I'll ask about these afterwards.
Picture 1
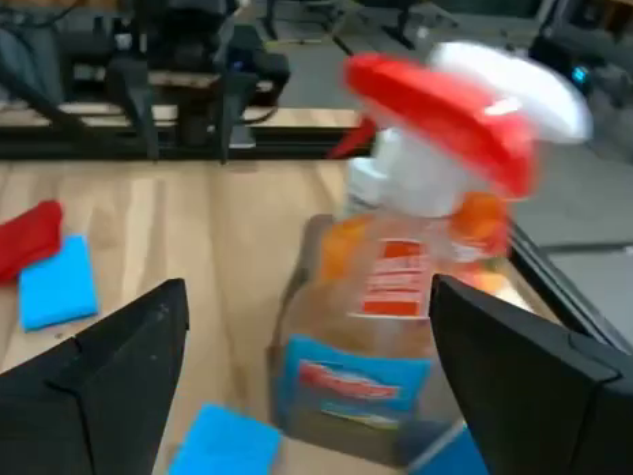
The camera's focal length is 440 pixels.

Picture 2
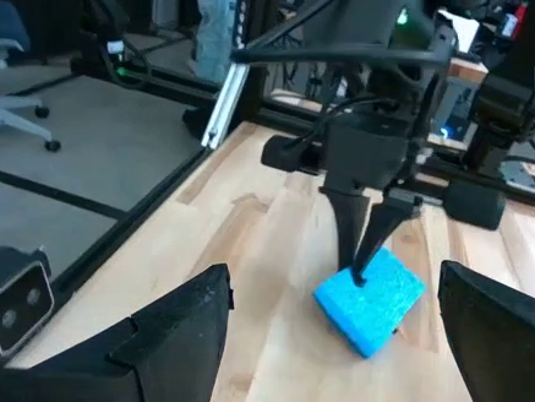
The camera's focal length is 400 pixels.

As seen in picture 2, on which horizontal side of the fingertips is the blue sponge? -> right
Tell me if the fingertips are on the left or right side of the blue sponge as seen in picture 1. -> right
